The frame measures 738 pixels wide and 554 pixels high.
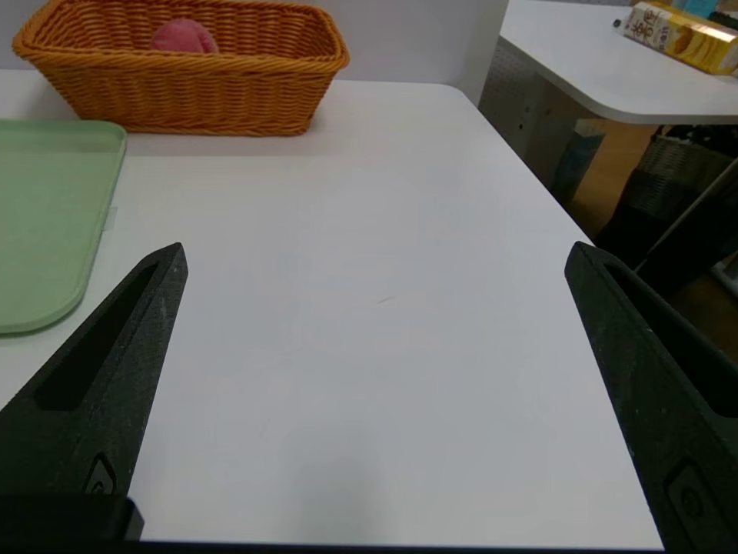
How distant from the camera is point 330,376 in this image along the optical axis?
296mm

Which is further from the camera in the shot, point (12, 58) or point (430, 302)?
point (12, 58)

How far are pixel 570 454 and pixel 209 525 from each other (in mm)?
194

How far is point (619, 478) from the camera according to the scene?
0.276 m

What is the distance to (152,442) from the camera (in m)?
0.248

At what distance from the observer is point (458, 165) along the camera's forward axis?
0.519m

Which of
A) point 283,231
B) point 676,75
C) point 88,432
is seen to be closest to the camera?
point 88,432

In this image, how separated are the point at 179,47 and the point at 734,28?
102.8cm

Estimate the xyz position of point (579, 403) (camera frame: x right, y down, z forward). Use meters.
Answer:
(0.126, 0.076, 0.310)

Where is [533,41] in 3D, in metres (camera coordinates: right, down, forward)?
(0.288, -0.415, 0.904)

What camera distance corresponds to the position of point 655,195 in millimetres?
1408

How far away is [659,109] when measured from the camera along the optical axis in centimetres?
72.9

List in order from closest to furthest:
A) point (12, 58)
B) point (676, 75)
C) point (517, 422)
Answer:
point (517, 422)
point (12, 58)
point (676, 75)

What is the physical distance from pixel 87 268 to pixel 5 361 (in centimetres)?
8.0

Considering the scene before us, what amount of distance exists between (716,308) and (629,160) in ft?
2.837

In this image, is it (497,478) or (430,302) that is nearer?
(497,478)

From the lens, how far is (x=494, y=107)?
42.03 inches

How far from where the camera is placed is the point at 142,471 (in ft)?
0.773

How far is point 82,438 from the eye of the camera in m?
0.066

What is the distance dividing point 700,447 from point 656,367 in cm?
1.5

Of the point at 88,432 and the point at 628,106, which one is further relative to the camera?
the point at 628,106

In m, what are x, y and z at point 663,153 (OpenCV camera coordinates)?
(0.775, -0.326, 1.373)

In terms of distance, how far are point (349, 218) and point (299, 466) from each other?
0.224 meters
